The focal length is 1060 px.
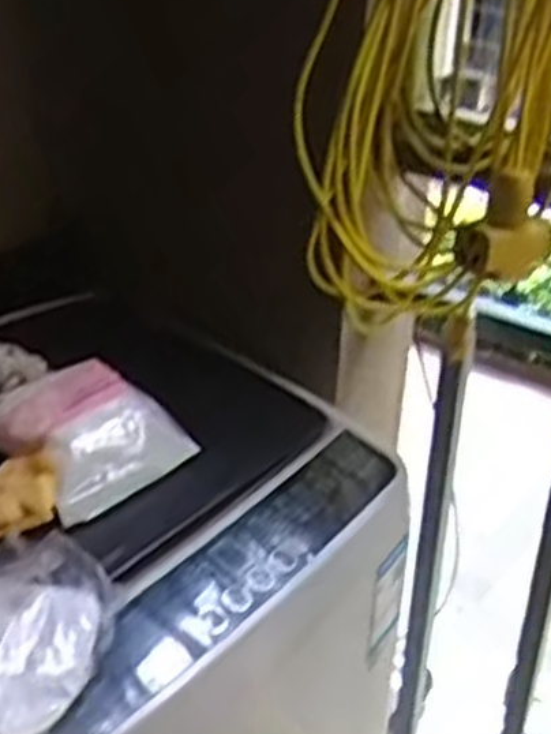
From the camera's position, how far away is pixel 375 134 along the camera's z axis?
0.949 meters

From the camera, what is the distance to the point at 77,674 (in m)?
0.687

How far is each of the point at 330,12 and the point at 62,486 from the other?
1.484 feet

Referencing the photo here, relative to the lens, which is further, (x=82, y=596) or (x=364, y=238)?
(x=364, y=238)

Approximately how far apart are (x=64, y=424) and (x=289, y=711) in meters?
0.556

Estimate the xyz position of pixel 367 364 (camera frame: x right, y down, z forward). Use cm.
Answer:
(9.4, -0.2, 108.1)

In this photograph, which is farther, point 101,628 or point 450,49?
point 450,49

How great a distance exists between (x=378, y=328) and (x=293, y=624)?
0.375 meters

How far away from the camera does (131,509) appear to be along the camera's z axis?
0.881 m

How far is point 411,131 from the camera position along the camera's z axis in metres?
0.950

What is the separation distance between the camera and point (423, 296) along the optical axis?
1.031m

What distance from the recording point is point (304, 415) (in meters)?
1.060

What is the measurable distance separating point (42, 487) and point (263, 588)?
187mm

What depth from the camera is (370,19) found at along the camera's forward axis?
0.911 metres

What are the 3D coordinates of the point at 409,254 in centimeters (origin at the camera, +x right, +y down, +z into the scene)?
(12.7, -10.6, 100.5)

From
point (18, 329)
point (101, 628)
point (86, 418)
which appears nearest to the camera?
point (101, 628)

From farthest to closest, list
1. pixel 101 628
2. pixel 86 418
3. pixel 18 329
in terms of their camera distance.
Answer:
1. pixel 18 329
2. pixel 86 418
3. pixel 101 628

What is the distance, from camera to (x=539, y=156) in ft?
2.942

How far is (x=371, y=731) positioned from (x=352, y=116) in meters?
0.749

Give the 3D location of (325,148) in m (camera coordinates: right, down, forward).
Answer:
(0.042, -0.184, 0.909)

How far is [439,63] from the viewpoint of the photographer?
94.1 cm

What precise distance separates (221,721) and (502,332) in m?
0.561
